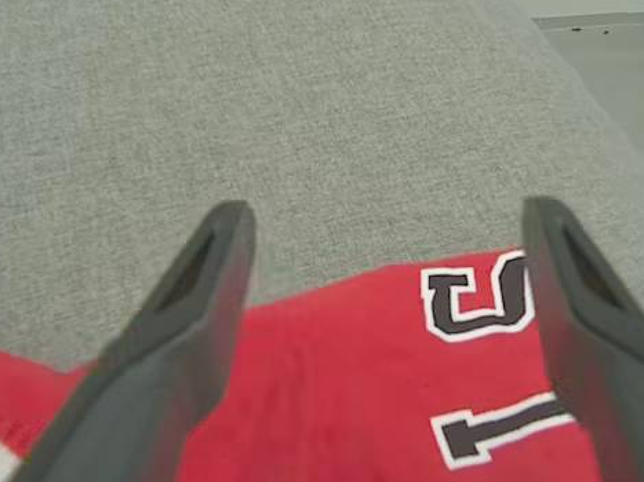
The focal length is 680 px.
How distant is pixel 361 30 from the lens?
0.908 ft

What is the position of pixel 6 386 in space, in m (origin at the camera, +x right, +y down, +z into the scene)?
(-0.067, 0.031, 0.152)

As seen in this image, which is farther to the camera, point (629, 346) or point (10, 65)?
point (10, 65)

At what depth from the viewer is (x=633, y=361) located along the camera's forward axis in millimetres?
75

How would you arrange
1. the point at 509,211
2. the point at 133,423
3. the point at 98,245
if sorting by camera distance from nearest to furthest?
the point at 133,423 < the point at 98,245 < the point at 509,211

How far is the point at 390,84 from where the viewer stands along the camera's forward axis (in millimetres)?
259

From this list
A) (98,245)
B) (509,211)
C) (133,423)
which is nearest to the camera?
(133,423)

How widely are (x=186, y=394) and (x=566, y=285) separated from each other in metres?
0.05

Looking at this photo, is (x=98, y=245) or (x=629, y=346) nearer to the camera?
(x=629, y=346)

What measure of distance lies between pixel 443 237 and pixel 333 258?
3.8 cm

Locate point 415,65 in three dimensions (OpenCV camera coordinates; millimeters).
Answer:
(38, -71, 268)

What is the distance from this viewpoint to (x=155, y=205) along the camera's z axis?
21.4cm

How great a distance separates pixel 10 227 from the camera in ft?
0.67

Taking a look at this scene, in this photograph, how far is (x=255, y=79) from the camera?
251 mm

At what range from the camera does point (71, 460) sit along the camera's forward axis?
72 millimetres

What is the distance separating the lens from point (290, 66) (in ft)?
0.84

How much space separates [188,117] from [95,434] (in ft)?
0.58

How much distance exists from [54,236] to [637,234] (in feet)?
0.62

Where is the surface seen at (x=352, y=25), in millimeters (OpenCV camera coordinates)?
(13, -91, 278)

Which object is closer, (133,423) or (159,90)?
(133,423)

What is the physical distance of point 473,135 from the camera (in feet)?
0.82

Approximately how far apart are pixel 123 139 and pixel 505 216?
131 mm

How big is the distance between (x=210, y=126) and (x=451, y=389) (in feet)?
0.41
